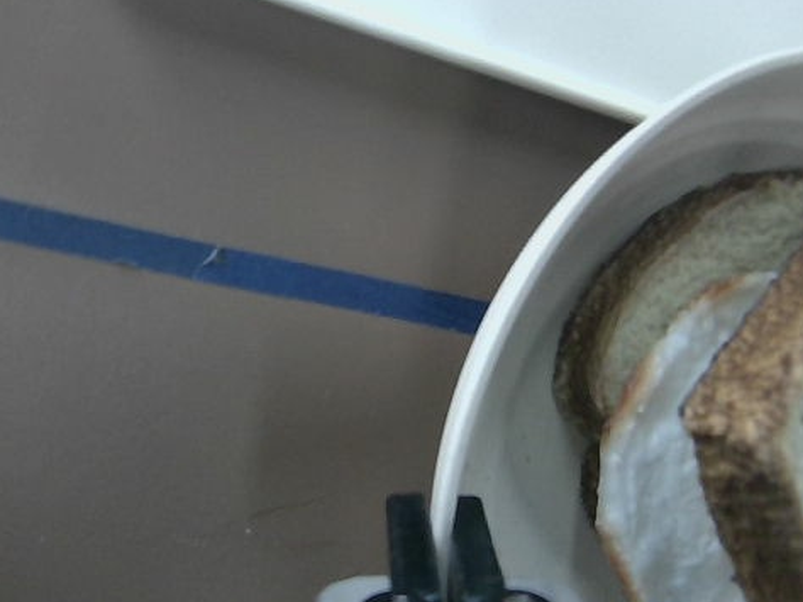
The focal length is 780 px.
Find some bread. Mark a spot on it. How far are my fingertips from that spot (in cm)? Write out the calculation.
Where the fingertips would meet: pixel (431, 547), depth ~ 16.0 cm
Bread: pixel (736, 228), depth ~ 19.1 cm
Forward = object depth - fingertip depth = 19.1 - 16.0 = 3.1 cm
Right of the fingertips ~ 7.7 cm
Down from the fingertips ~ -6.7 cm
Total distance = sqrt(forward**2 + right**2 + down**2) = sqrt(3.1**2 + 7.7**2 + (-6.7)**2) = 10.7 cm
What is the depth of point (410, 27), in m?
0.22
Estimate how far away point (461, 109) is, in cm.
22.2
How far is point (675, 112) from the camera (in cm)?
17.4
